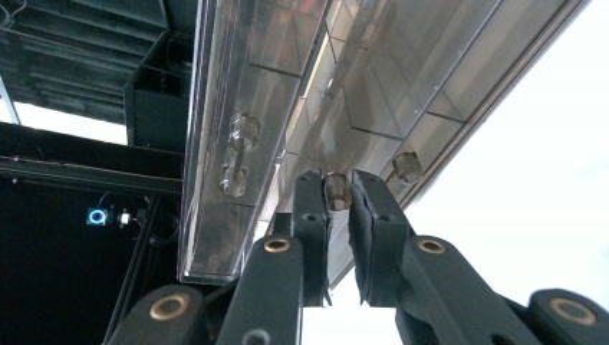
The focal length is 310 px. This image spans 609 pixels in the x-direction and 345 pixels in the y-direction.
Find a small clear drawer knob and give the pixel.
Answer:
(335, 190)

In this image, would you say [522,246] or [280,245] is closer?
[280,245]

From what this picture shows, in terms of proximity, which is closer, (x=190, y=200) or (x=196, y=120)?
(x=196, y=120)

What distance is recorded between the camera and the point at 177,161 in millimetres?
1572

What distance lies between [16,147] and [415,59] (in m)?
1.912

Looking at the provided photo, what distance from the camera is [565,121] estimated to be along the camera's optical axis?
3.40 inches

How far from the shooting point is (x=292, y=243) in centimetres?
6.9

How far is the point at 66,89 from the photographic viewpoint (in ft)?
7.632

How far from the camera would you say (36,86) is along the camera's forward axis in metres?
2.298

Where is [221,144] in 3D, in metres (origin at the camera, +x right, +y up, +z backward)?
(-0.032, 0.011, -0.120)

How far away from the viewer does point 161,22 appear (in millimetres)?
1988

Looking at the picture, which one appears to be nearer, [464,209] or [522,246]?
[522,246]

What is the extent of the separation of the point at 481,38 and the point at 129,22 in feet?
8.038

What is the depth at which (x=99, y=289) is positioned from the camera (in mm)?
1241

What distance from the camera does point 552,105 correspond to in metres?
0.090

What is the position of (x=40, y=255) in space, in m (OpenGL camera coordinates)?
(-1.076, -0.338, -1.268)

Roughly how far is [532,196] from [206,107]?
107mm

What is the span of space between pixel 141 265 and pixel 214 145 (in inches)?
56.79
